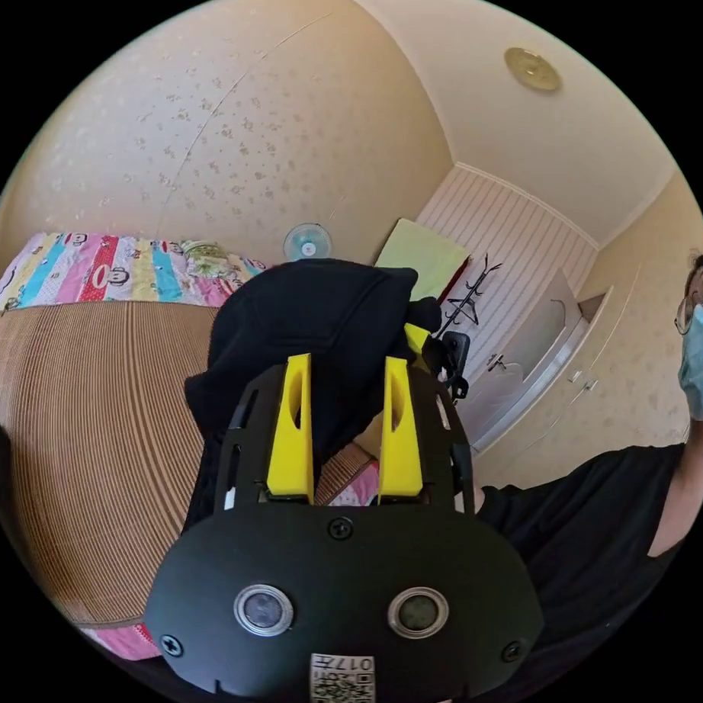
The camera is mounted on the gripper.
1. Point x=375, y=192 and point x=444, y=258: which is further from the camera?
Point x=444, y=258.
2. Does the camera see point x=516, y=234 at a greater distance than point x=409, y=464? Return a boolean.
True
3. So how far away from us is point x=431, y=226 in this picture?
2.60 meters.
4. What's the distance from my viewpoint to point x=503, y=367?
2.14 meters.
